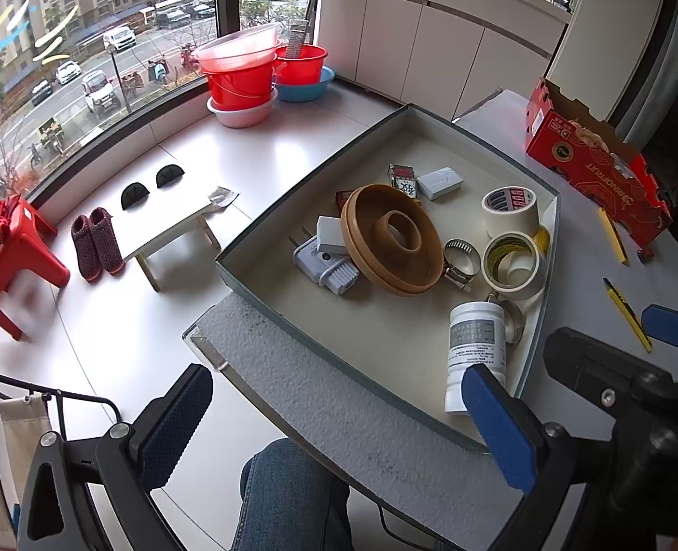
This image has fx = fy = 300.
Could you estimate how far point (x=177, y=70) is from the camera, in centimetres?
The distance between the lens and point (x=177, y=70) is 101.1 centimetres.
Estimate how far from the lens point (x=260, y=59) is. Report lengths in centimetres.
From the lens, point (x=260, y=59) is about 92.3 centimetres away.
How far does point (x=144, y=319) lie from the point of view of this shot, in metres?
The estimated depth of point (x=144, y=319) from the camera is 0.714 metres.
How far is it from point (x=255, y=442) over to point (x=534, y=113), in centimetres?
distance from point (x=255, y=442) to point (x=534, y=113) is roughly 89.1 centimetres
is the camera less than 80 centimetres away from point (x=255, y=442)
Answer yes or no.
Yes
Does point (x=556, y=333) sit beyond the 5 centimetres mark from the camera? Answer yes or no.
Yes
